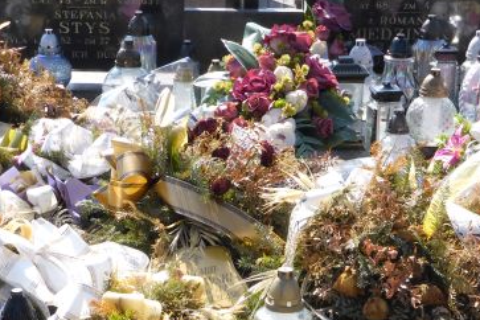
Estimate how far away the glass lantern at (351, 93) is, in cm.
355.0
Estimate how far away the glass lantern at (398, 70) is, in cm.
395.0
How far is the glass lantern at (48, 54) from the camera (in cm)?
410.0
